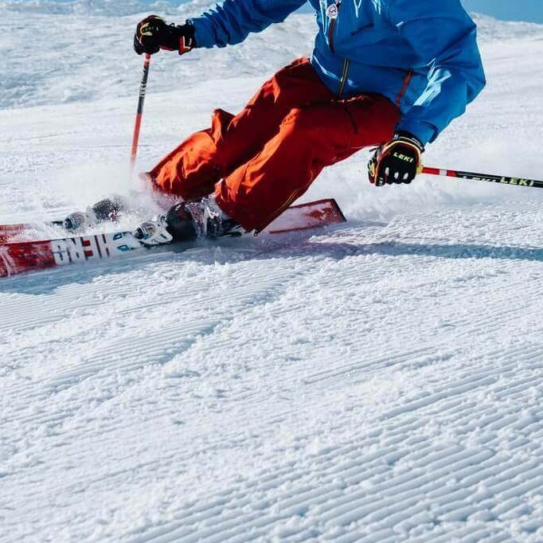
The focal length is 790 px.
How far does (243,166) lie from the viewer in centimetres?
310

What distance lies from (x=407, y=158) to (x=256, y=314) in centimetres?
92

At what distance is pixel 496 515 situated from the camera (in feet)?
4.33

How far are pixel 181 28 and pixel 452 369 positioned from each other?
8.89 ft

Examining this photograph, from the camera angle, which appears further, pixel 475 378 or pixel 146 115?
pixel 146 115

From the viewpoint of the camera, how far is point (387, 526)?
1317 millimetres

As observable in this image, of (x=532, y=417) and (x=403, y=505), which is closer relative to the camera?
(x=403, y=505)

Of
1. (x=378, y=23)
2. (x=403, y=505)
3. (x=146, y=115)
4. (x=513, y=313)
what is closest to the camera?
(x=403, y=505)

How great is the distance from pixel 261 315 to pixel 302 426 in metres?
0.70

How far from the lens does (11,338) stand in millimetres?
2225

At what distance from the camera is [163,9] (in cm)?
3477

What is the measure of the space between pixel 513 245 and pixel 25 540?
2.16 metres

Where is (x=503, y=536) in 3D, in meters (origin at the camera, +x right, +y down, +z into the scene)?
(0.37, 0.42, 1.27)

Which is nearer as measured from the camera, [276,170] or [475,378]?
[475,378]

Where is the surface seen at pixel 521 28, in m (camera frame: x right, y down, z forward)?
(10.85, -10.56, 33.19)

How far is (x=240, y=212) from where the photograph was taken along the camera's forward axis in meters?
3.06

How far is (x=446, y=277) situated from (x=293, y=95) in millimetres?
1281

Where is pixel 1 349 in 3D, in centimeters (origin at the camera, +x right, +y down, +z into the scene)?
(-70, 20, 215)

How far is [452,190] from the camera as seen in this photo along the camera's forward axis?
13.0 feet

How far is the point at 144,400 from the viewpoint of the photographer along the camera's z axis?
1817 mm

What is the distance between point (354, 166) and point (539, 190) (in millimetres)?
1319

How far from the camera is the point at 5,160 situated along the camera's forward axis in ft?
19.0

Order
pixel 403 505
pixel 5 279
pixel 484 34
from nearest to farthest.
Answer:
1. pixel 403 505
2. pixel 5 279
3. pixel 484 34
